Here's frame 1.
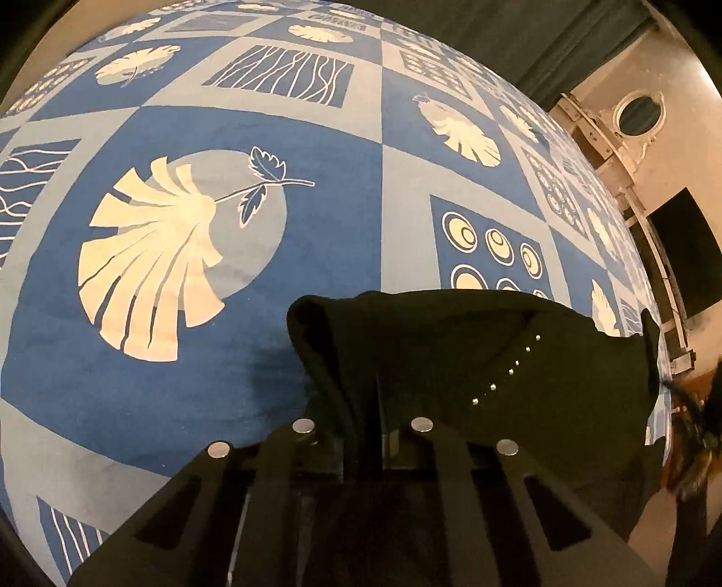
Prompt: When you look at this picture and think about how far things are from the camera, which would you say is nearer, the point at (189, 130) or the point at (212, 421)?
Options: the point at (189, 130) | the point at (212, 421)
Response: the point at (212, 421)

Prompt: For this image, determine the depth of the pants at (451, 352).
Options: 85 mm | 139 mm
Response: 139 mm

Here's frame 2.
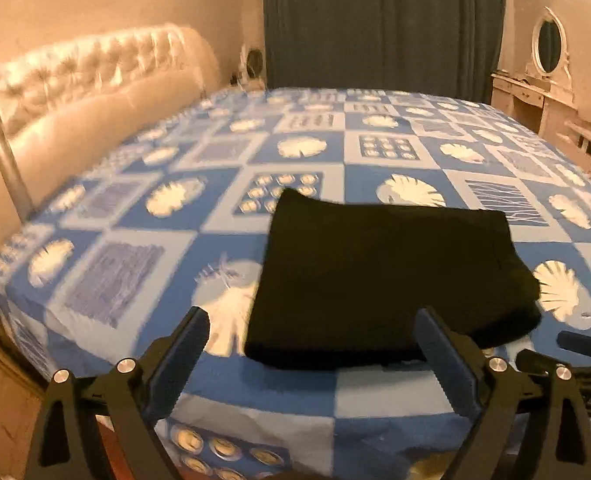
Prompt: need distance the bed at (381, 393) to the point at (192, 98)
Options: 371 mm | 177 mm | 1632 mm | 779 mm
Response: 1632 mm

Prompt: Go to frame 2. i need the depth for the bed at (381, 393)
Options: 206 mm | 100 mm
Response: 206 mm

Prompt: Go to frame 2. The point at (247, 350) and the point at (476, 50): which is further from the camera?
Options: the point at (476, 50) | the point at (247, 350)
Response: the point at (476, 50)

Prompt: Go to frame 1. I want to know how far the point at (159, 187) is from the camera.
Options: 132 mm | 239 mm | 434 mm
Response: 132 mm

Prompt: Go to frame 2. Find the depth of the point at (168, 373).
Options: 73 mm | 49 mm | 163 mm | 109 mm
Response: 73 mm

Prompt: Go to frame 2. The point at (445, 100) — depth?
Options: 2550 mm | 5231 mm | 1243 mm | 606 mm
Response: 1243 mm

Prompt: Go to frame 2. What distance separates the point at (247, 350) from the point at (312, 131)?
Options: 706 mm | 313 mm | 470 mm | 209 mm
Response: 706 mm

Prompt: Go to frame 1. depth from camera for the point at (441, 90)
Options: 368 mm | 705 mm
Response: 368 mm

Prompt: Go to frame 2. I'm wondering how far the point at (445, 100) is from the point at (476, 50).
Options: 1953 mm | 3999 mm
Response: 1953 mm

